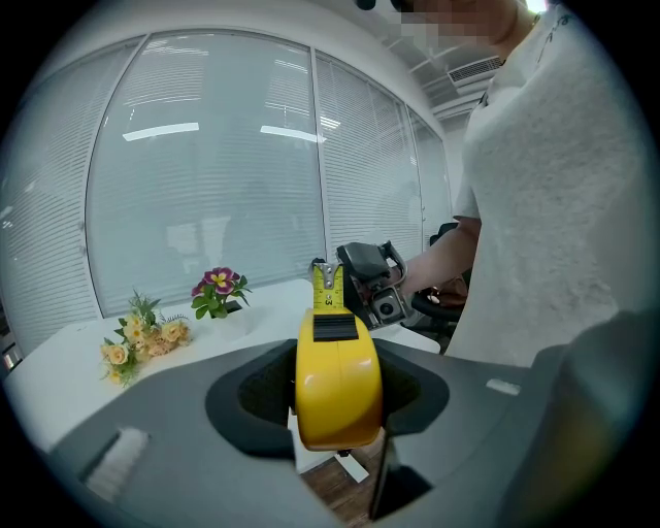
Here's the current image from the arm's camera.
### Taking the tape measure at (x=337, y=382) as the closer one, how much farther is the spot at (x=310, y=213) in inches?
Approximately 25.6 inches.

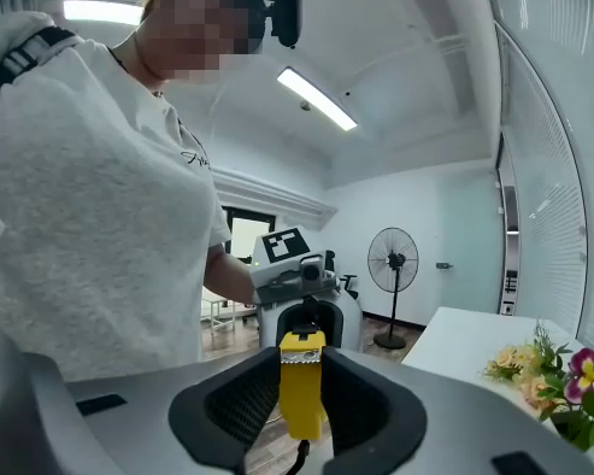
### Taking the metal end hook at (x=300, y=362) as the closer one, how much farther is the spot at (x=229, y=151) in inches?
Approximately 100.2 inches.

